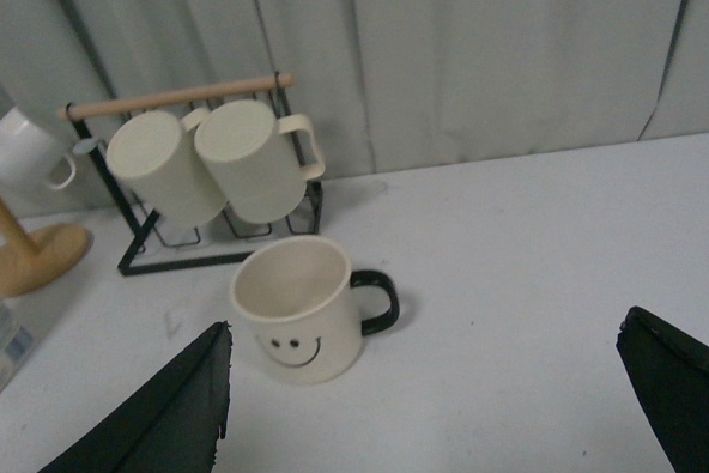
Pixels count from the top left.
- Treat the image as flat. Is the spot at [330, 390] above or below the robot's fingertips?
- The spot at [330, 390] appears below the robot's fingertips in the image.
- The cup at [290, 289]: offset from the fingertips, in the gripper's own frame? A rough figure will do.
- The gripper should go 0.08 m left, 0.20 m down and 0.26 m forward.
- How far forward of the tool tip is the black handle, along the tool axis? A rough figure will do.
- It's 0.22 m.
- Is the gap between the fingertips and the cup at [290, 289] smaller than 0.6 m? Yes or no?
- yes
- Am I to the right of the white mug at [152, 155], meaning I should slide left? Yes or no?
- yes
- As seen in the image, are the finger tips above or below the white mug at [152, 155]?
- In the image, the finger tips are below the white mug at [152, 155].
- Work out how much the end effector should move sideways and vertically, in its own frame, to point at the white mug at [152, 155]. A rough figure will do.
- Go 0.20 m left and 0.09 m down.
